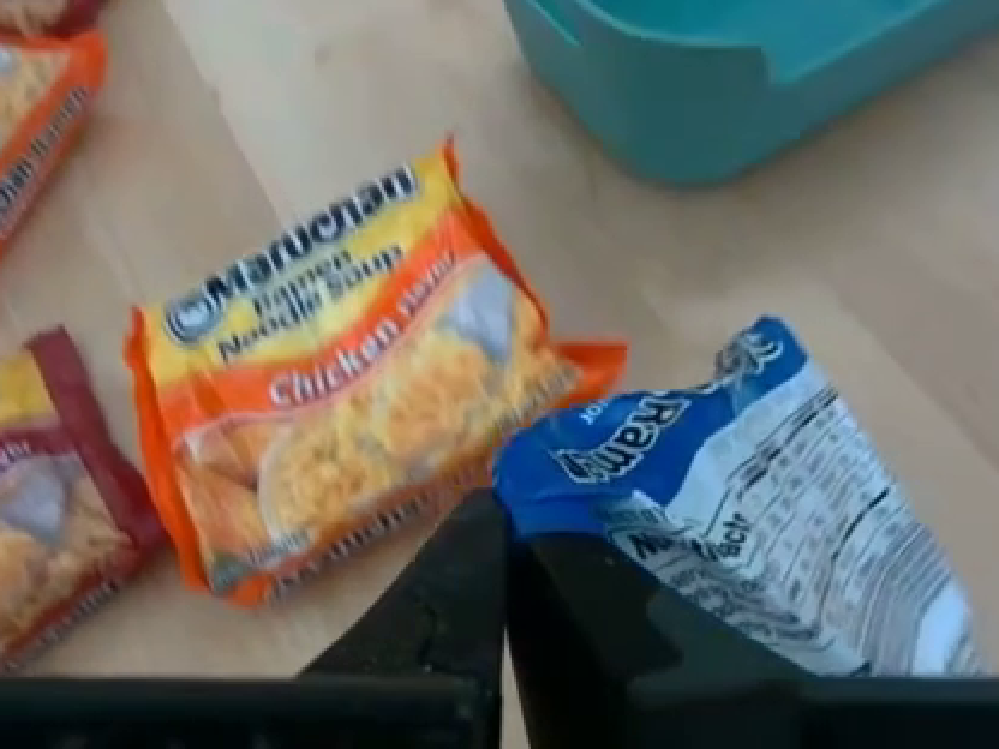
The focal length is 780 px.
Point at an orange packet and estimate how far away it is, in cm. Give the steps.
Position in the image: (344, 370)
Endpoints: (150, 489), (525, 284)
Size in pixels = √((525 − 150)² + (489 − 284)²) = 427 px
Physical size ≈ 13.3 cm
Distance = focal length × physical size ÷ size in pixels = 780 × 13.3 ÷ 427 = 24.3 cm
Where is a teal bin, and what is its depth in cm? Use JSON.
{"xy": [707, 46], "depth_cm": 19.7}
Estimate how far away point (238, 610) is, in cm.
24.2
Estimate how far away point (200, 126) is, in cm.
34.1
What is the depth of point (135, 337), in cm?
26.7
